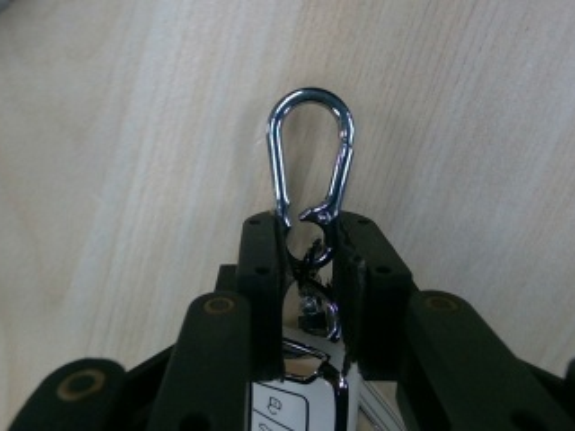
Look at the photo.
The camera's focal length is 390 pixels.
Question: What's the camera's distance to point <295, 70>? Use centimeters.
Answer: 11 cm

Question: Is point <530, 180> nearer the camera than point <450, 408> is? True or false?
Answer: false

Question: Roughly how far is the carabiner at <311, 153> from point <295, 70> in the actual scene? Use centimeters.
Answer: 2 cm

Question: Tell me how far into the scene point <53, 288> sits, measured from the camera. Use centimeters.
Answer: 13 cm

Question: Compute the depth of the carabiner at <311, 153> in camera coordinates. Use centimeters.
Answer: 11 cm

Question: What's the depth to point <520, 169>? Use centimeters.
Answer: 12 cm

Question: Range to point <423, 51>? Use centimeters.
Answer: 11 cm

